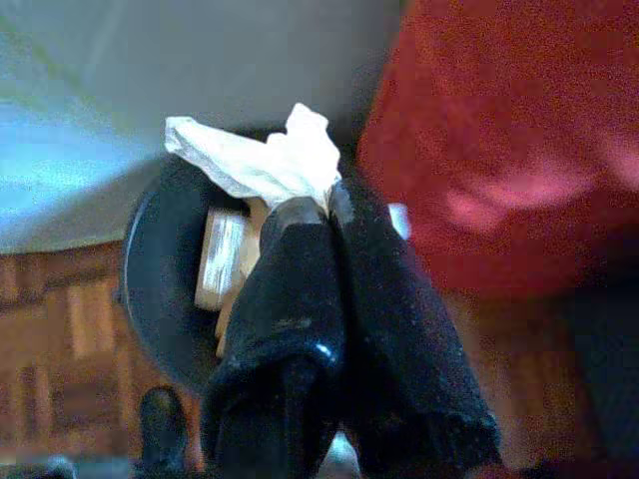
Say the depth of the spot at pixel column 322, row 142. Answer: 0.106 meters
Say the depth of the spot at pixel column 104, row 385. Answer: 0.692 meters
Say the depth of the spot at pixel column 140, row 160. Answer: 0.472 meters
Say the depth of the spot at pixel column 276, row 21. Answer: 0.292 meters
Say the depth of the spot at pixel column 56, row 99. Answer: 0.330 meters
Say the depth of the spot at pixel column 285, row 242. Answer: 0.067 meters
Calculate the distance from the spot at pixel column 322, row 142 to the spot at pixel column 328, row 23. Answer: 0.244 meters
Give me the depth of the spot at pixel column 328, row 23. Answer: 0.307 meters
